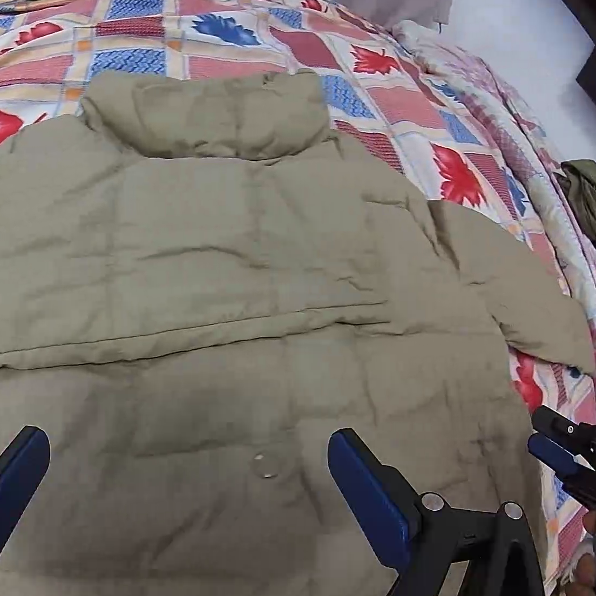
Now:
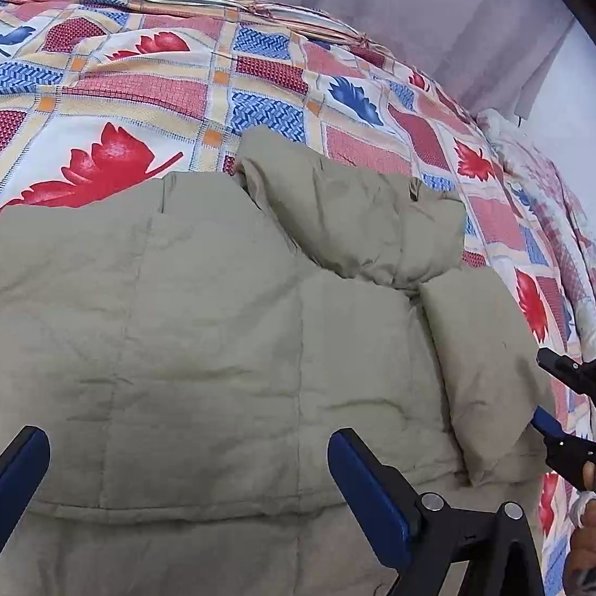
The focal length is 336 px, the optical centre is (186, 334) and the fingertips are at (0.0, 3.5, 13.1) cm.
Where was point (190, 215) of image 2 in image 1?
[31, 148]
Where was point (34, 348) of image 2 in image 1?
out of view
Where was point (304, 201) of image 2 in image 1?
[125, 110]
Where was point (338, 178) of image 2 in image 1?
[159, 85]
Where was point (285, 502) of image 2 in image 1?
[103, 347]
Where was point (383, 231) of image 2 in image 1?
[216, 115]
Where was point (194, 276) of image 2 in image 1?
[24, 187]
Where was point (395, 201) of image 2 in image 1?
[229, 88]
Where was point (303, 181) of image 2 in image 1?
[123, 96]
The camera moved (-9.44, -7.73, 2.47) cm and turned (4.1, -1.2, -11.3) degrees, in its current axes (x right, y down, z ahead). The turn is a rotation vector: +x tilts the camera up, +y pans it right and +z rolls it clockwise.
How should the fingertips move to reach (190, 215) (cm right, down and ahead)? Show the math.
Same point in image 1: (31, 148)
Lens distortion: too large to triangulate
Estimated depth ~ 21.2 cm
Right of the camera ~ 0.3 cm
Down from the camera ~ -7.9 cm
Offset = (right, down, depth) - fingertips = (0.3, -7.9, 21.2) - (0.0, 3.5, 13.1) = (0.3, -11.4, 8.1) cm
Is that point where the fingertips would close? no
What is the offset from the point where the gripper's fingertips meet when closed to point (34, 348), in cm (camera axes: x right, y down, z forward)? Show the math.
Same point in image 1: out of view, so can't triangulate
Estimated depth ~ 16.1 cm
Right of the camera ~ -7.8 cm
Down from the camera ~ 0.7 cm
Offset = (right, down, depth) - fingertips = (-7.8, 0.7, 16.1) - (0.0, 3.5, 13.1) = (-7.8, -2.8, 3.0) cm
Is that point where the fingertips would close? no
